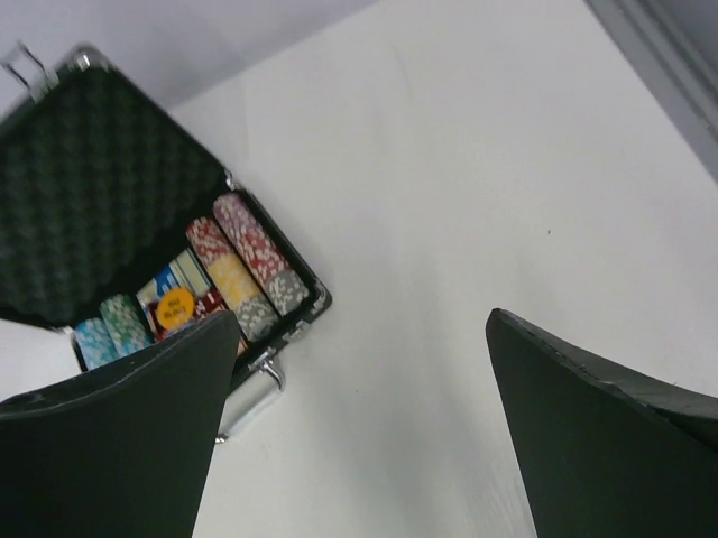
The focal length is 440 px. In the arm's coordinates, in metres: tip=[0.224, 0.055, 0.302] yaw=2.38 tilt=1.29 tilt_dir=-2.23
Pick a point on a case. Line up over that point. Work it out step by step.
Case: at (294, 324)
Where the gripper would land: (474, 402)
Gap right in the image: about -0.169 m
Gap up in the image: about 0.078 m
Image right, in the arm's axes = (cos(yaw), sin(yaw)) = (cos(2.38), sin(2.38)) = (-0.724, 0.690)
Image up, in the arm's axes = (-sin(yaw), cos(yaw)) = (-0.690, -0.724)
Move = gap right * image right + gap up * image up = -0.169 * (-0.724, 0.690) + 0.078 * (-0.690, -0.724) = (0.069, -0.173) m
Goal = tip + move = (0.224, 0.055) + (0.069, -0.173) = (0.293, -0.118) m
Distance to move = sqrt(0.069^2 + (-0.173)^2) = 0.186 m
Lined up before the move (within 0.02 m)? 0.186 >= 0.02, so no
